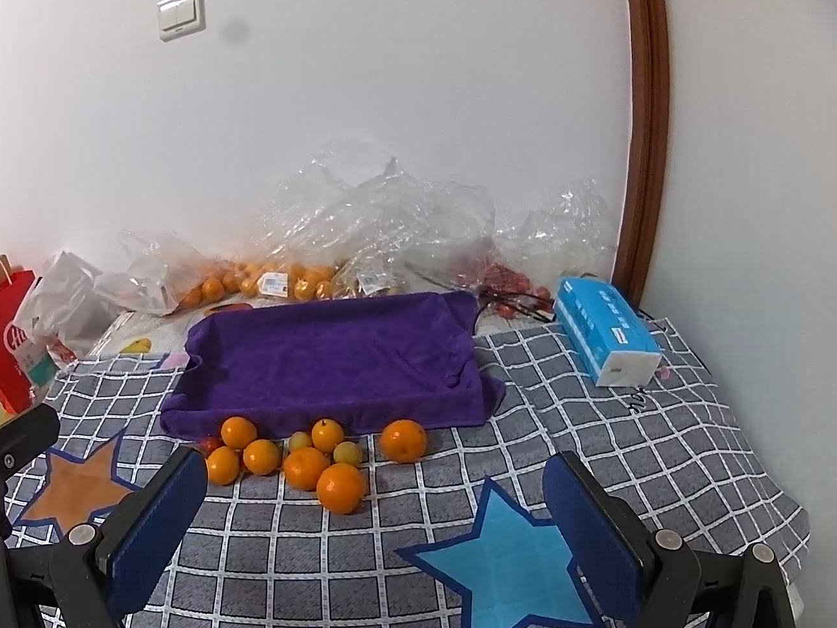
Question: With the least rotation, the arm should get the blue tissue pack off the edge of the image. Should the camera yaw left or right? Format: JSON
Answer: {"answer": "left"}

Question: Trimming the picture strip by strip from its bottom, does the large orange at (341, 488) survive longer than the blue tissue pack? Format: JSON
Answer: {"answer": "no"}

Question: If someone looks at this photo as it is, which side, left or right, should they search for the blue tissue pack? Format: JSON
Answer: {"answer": "right"}

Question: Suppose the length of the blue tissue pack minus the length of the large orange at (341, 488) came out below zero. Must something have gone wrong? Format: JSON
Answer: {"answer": "yes"}

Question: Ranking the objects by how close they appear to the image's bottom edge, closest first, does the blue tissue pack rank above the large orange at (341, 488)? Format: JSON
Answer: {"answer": "no"}

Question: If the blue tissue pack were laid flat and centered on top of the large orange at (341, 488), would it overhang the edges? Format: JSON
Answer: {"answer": "yes"}

